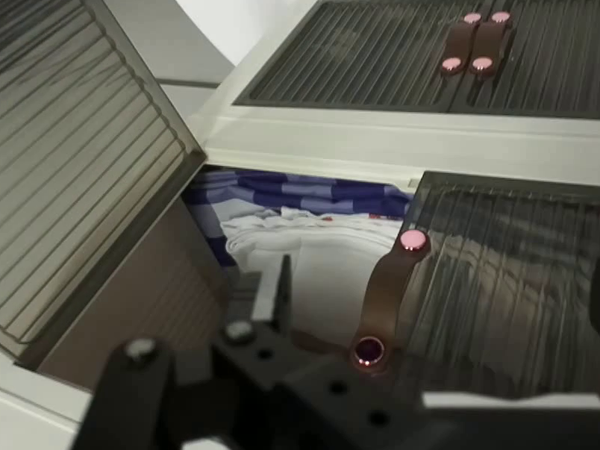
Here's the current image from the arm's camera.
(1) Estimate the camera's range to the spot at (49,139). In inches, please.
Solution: 14 in
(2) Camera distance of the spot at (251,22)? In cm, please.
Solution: 72 cm
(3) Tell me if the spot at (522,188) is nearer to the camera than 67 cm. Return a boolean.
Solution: True
